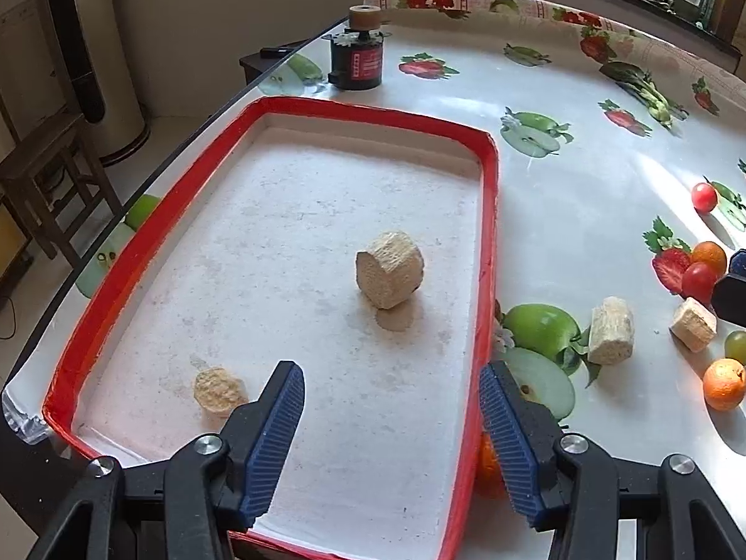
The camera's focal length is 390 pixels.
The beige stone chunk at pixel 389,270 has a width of 4 centimeters.
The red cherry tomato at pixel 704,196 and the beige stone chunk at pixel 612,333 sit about 25 centimeters from each other.
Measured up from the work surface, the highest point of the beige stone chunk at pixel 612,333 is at 3 centimeters.
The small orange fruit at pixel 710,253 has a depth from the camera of 23 centimeters.
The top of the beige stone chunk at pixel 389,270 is 4 centimeters above the work surface.
